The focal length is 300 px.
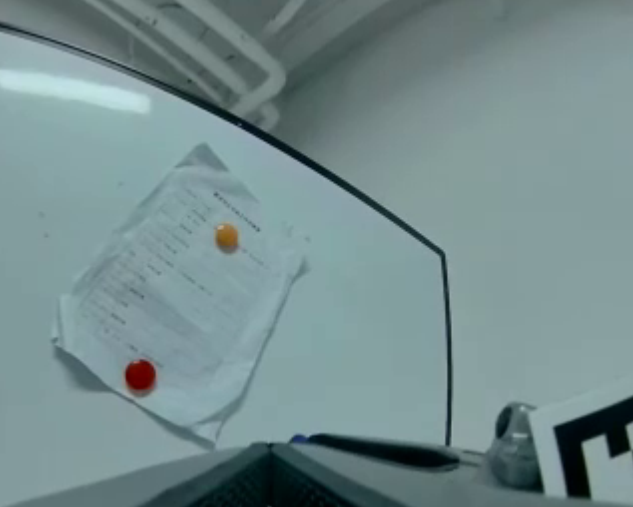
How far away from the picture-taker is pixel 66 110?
0.276m

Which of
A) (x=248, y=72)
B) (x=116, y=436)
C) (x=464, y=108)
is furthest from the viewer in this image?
(x=248, y=72)

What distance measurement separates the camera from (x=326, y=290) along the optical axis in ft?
1.450

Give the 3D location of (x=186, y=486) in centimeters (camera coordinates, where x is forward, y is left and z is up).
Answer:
(6.1, 3.3, -6.2)

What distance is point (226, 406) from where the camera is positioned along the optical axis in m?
0.278

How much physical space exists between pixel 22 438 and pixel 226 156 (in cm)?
40.8

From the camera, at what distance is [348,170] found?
144.3 centimetres

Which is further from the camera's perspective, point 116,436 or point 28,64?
point 28,64

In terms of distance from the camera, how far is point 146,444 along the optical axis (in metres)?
0.220

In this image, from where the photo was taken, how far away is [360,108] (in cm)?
158.2

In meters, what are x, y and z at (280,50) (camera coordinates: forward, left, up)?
(1.782, 0.189, 1.310)

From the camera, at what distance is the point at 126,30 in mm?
1160

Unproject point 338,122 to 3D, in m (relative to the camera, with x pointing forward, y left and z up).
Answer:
(1.655, -0.133, 0.728)

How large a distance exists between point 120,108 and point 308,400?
45.1 centimetres

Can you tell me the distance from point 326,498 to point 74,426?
260 millimetres

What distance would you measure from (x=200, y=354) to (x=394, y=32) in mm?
2108

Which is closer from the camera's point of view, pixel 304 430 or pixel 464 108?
pixel 304 430

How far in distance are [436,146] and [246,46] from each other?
3.221ft

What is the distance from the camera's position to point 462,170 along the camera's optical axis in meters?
1.061

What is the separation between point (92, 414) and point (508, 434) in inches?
12.29

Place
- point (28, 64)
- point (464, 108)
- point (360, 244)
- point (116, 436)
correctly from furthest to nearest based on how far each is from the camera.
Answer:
point (464, 108) > point (360, 244) > point (28, 64) > point (116, 436)

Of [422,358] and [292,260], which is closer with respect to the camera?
[292,260]

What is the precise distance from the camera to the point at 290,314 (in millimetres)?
385
